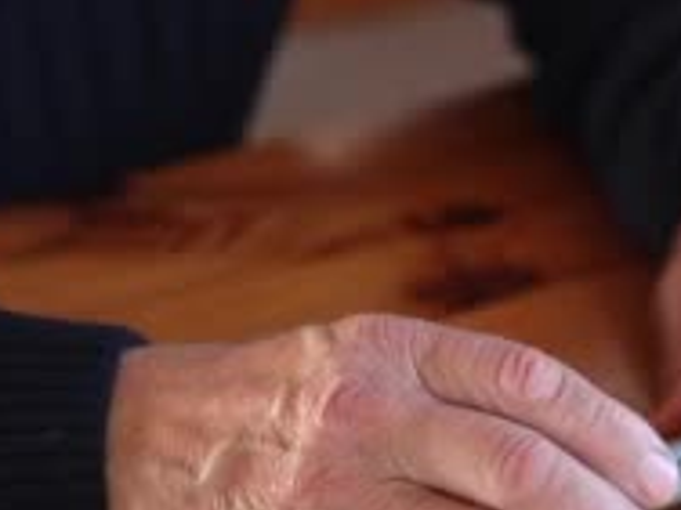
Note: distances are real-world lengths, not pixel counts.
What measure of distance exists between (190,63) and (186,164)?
4.4 inches

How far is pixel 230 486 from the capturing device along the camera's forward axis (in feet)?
2.22

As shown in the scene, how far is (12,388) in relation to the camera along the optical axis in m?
0.71

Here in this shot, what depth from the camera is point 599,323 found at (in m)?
0.85

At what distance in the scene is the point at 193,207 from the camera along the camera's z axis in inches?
38.5

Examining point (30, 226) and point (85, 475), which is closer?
point (85, 475)

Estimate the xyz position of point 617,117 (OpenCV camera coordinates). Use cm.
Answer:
(11, -6, 95)

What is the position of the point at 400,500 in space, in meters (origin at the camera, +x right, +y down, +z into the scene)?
(0.02, 0.07, 0.67)

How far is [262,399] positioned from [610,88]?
32cm

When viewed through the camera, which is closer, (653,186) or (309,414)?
(309,414)

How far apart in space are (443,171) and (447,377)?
33 centimetres

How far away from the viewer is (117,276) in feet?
3.00

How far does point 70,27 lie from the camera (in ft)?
3.50

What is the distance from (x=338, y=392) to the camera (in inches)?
26.7

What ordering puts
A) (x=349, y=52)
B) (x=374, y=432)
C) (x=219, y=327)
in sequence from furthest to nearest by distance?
(x=349, y=52), (x=219, y=327), (x=374, y=432)

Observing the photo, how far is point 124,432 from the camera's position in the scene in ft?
2.31

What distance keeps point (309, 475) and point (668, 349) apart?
19cm

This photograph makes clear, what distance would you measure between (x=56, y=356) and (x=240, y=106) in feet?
1.54

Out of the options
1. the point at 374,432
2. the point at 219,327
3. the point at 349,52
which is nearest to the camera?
the point at 374,432

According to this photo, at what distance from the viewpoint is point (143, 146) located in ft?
3.74

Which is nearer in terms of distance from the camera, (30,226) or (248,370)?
(248,370)

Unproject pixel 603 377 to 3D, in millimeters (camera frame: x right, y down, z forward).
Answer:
(91, 43, 812)

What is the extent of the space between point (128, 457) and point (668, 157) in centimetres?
30
